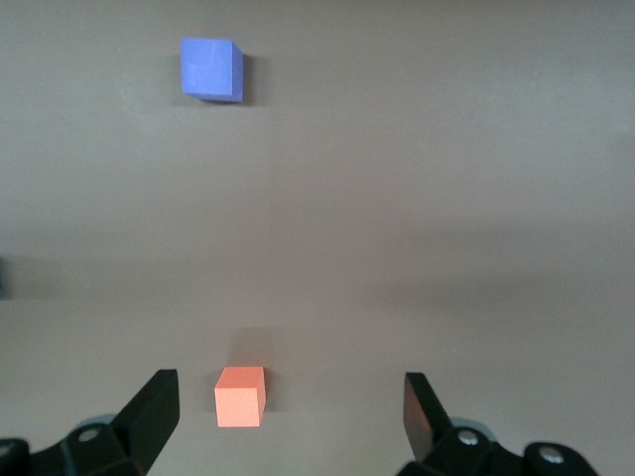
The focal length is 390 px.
**Quick one: depth of the orange block at pixel (x=239, y=391)?**
54.4 cm.

**Does the width of the orange block at pixel (x=239, y=391) exceed 4 cm?**
Yes.

**How far would I have to move to get from the orange block at pixel (x=239, y=391) to the blue block at pixel (x=210, y=59) in a straight line?**
43.6 cm.

